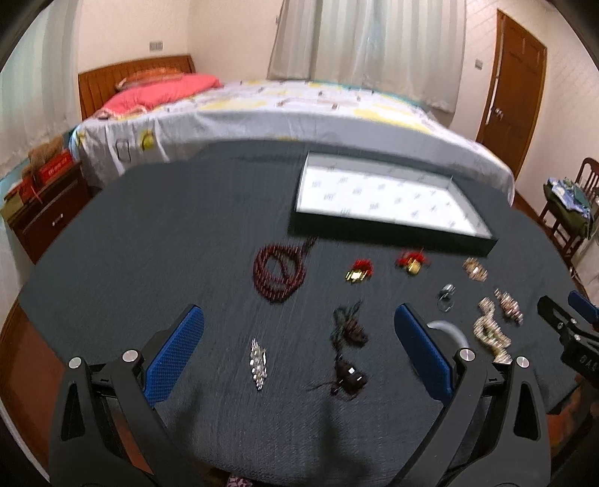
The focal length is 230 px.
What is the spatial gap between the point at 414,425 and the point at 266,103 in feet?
2.98

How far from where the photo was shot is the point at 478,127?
1.55 metres

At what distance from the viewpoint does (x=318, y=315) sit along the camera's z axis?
0.21 metres

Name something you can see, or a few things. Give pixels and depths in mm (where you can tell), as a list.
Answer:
- nightstand (45, 209)
- dark cloth table (149, 232): 288 mm
- red bead necklace (279, 271)
- shallow black tray (389, 228): 284 mm
- silver clip (258, 363): 175 mm

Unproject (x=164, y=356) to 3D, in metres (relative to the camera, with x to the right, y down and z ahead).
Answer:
(-0.050, 0.043, 0.067)

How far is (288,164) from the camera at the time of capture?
1.540ft

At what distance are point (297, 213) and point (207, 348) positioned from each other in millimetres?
187

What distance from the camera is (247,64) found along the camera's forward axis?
159.5 centimetres

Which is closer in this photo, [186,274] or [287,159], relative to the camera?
[186,274]

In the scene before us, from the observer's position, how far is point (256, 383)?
161 mm

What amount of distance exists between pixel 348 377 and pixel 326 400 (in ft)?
0.09

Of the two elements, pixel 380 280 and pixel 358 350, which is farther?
pixel 380 280

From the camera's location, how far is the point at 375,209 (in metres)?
0.35

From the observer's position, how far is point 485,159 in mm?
551

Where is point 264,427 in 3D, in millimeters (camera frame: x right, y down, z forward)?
(-27, 142, 134)

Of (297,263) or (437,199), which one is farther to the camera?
(437,199)

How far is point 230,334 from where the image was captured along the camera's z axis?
0.19 meters

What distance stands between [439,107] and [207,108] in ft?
6.27
